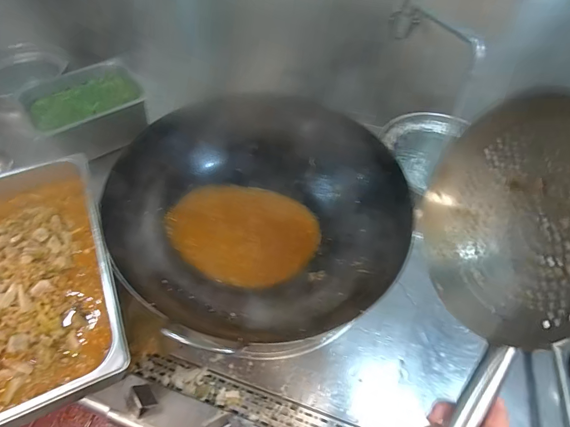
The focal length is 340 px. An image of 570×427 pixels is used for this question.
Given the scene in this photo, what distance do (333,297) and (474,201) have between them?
0.266 meters

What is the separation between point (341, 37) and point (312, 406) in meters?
1.013

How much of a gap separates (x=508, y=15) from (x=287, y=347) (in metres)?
1.949

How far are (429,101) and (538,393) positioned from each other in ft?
2.799

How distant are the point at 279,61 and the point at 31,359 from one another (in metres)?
0.995

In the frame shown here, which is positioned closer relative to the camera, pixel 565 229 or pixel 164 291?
pixel 565 229

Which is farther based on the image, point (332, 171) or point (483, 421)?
point (332, 171)

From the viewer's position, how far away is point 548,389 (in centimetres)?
69.7

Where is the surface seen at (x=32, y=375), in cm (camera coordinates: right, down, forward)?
(-40.6, 26.0, 49.6)

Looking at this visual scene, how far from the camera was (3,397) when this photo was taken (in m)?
0.475

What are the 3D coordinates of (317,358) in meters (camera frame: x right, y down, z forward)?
(0.066, 0.306, 0.715)

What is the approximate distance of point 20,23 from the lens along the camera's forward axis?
3.602ft

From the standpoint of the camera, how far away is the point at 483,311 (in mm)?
442

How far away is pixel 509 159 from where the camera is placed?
46.3 centimetres

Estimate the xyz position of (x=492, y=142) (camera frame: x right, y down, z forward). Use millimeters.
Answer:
(266, -92, 468)

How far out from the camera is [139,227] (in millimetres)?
652

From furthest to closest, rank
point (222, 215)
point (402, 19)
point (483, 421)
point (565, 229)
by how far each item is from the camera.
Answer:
point (402, 19) > point (222, 215) > point (565, 229) > point (483, 421)

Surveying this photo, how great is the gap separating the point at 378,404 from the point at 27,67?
152.7cm

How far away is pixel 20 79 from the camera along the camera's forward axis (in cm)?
113.1

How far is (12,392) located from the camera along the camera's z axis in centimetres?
48.1

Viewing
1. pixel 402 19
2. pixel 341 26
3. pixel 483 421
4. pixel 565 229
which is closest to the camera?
pixel 483 421

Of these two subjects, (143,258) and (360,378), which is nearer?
(143,258)

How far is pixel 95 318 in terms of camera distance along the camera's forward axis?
22.19 inches
